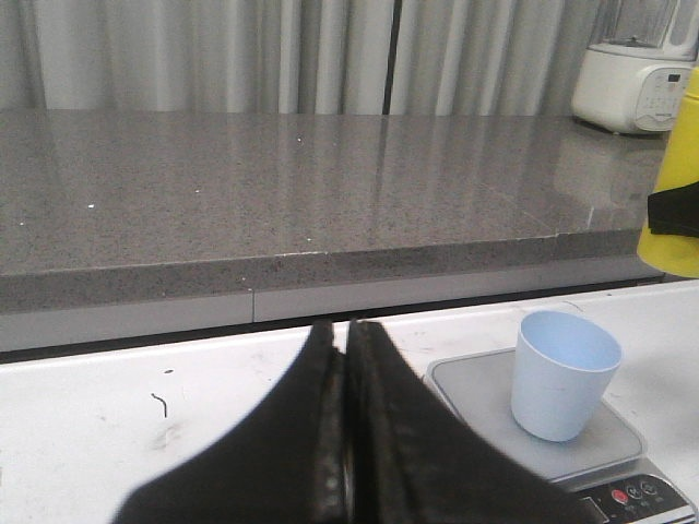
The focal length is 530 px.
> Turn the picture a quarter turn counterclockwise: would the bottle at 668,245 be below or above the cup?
above
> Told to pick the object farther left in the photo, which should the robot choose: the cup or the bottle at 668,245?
the cup
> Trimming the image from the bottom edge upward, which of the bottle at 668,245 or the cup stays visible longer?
the bottle
